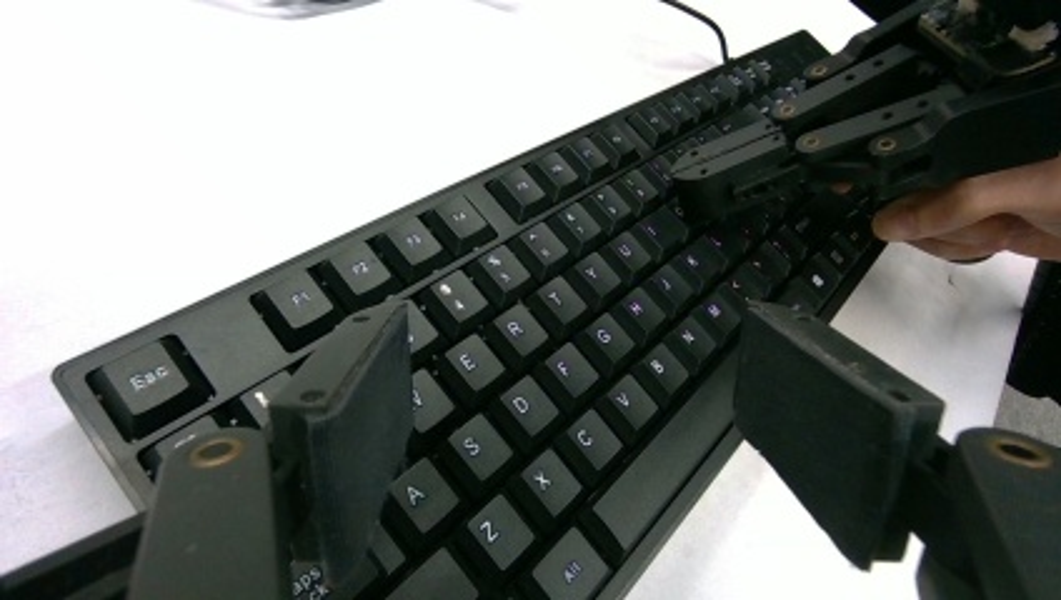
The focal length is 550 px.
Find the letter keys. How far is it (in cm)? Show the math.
Location: (551, 311)
Opposite edges: (541, 288), (572, 321)
Span in the image = √((572 − 541)² + (321 − 288)²) = 45 px
Real span ≈ 1.4 cm
Depth = focal length × real span ÷ span in the image = 550 × 1.4 ÷ 45 = 17.1 cm
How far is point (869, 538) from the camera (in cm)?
7.0
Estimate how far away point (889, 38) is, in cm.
20.5
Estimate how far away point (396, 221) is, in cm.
16.9
